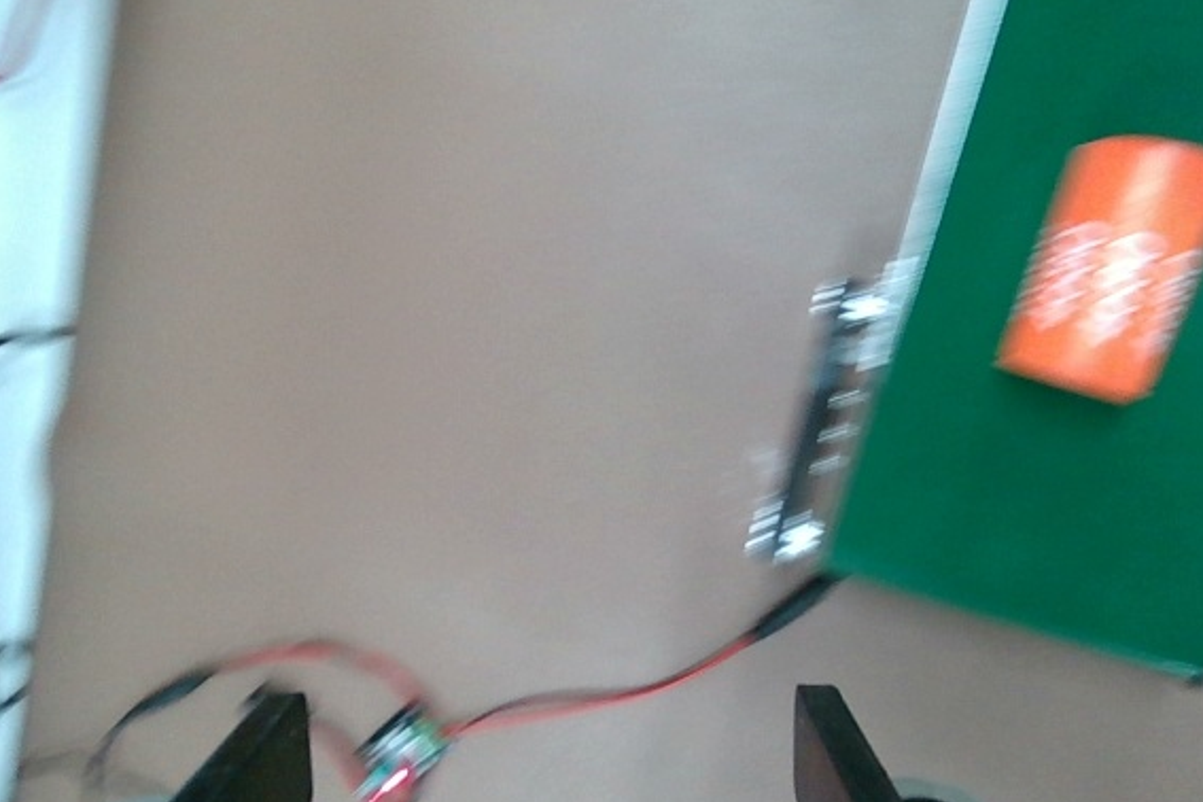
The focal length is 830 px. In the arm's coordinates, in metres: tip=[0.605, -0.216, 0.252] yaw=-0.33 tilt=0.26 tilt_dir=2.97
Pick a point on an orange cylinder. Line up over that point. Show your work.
Orange cylinder: pixel (1142, 202)
Spot straight below the gripper: (722, 454)
Gap right in the picture ≈ 0.156 m
Gap up in the picture ≈ 0.109 m
Picture right, in the arm's axes = (cos(yaw), sin(yaw)) = (cos(-0.33), sin(-0.33)) = (0.946, -0.324)
Picture up, in the arm's axes = (-sin(yaw), cos(yaw)) = (0.324, 0.946)
Move = gap right × picture right + gap up × picture up = 0.156 × (0.946, -0.324) + 0.109 × (0.324, 0.946) = (0.183, 0.053) m
Goal = tip + move = (0.605, -0.216) + (0.183, 0.053) = (0.788, -0.163) m
Length of the move = √(0.183² + 0.053²) = 0.191 m
Already lined up (within 0.02 m)? 0.191 ≥ 0.02, so no
